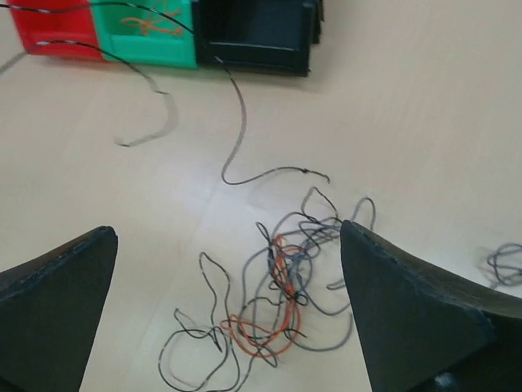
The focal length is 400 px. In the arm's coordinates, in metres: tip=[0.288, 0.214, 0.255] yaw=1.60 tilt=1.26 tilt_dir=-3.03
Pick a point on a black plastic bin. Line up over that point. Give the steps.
Black plastic bin: pixel (256, 2)
Spot straight below the gripper: (299, 291)
Offset right in the picture: about -0.024 m
Offset up in the picture: about 0.316 m
Picture right, in the arm's axes = (cos(yaw), sin(yaw)) = (cos(1.60), sin(1.60)) = (-0.029, 1.000)
Picture up, in the arm's axes = (-sin(yaw), cos(yaw)) = (-1.000, -0.029)
Move = offset right * picture right + offset up * picture up = -0.024 * (-0.029, 1.000) + 0.316 * (-1.000, -0.029) = (-0.315, -0.033) m
Target = tip + move = (0.288, 0.214) + (-0.315, -0.033) = (-0.027, 0.181) m
Length of the move = sqrt((-0.315)^2 + (-0.033)^2) = 0.317 m
Lined up already (within 0.02 m)? 0.317 >= 0.02, so no
